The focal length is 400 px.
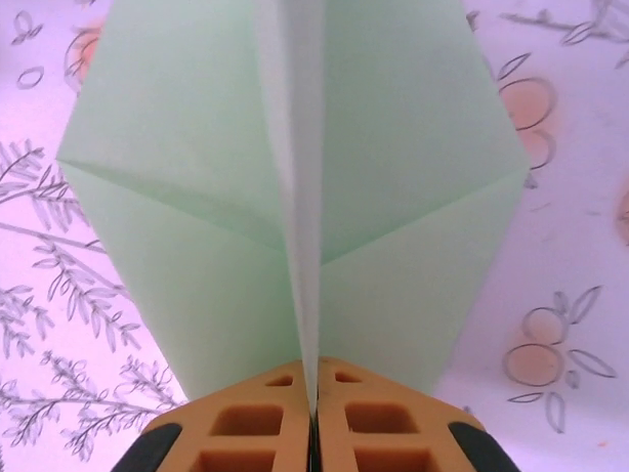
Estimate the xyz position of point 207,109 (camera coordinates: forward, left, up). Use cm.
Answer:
(9.5, 2.5, 3.0)

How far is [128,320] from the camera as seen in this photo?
114 mm

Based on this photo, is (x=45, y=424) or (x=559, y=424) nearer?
(x=559, y=424)

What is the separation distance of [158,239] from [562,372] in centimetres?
10.4

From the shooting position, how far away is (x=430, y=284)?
0.096m

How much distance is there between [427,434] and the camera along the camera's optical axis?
0.062m

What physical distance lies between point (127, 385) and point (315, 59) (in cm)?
10.3

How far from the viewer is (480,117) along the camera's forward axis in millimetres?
91

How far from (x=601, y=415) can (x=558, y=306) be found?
0.029 meters

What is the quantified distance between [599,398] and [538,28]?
8.7cm

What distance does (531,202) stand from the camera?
9.2cm

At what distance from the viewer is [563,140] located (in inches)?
3.52

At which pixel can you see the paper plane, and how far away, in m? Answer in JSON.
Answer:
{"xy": [187, 192], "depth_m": 0.096}

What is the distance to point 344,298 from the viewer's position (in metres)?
0.095

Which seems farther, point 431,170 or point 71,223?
point 71,223

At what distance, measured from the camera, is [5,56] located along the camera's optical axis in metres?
0.109

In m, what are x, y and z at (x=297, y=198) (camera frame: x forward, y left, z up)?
(0.094, 0.004, 0.009)
